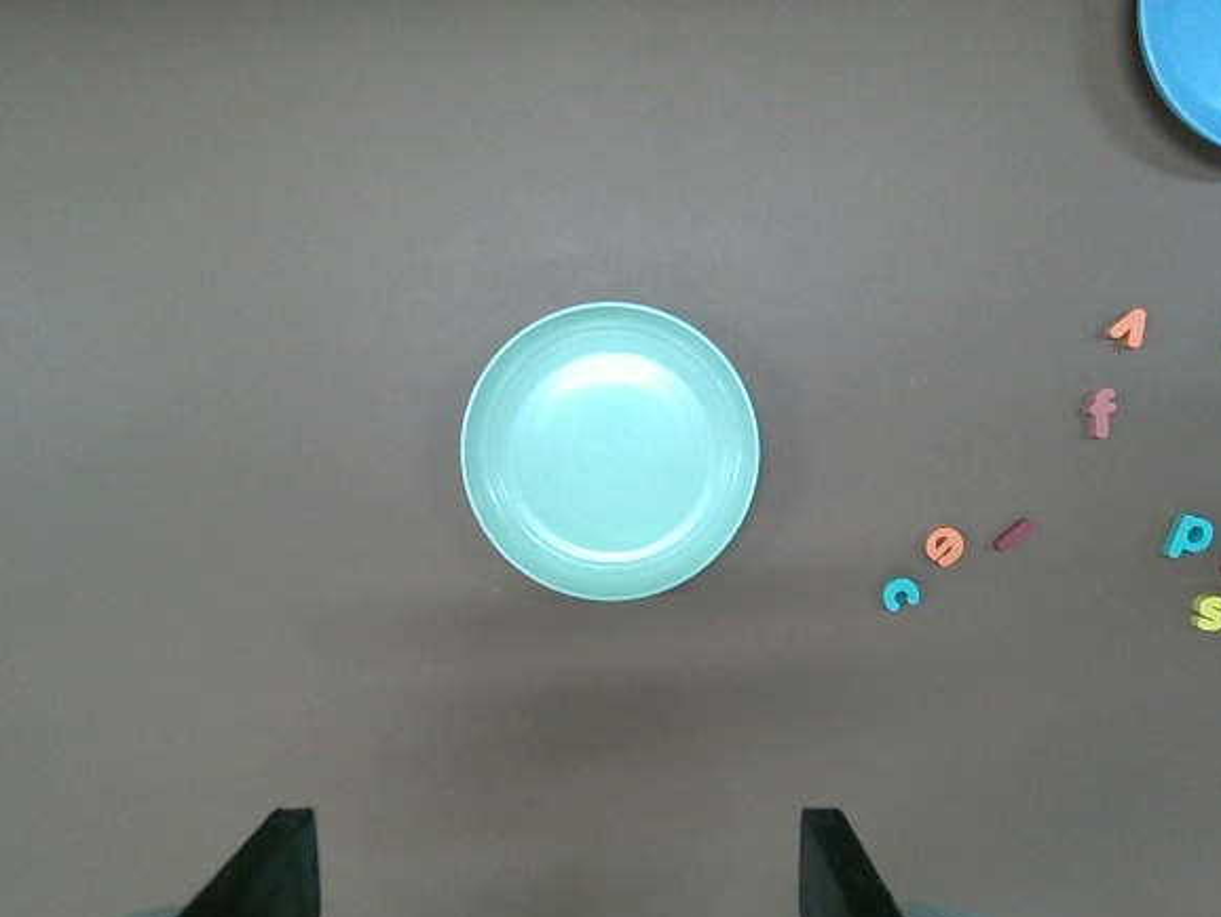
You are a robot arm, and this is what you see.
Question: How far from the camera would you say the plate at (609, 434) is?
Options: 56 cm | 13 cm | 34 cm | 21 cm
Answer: 56 cm

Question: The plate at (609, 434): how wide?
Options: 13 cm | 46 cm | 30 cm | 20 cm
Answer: 20 cm

